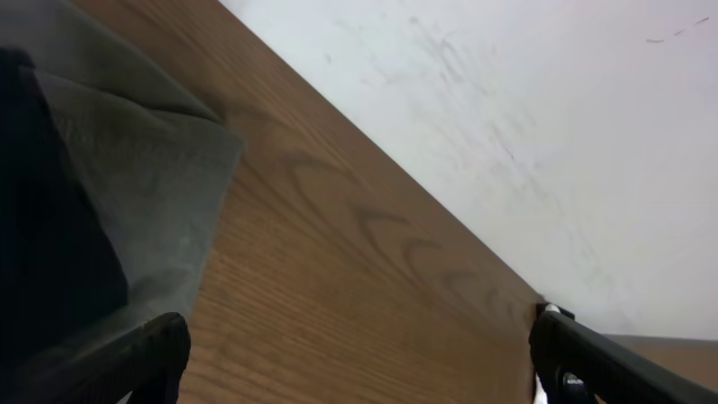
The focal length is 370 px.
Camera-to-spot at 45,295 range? 17 centimetres.
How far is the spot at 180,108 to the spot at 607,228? 56 centimetres.
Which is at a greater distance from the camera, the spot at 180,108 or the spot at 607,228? The spot at 607,228.
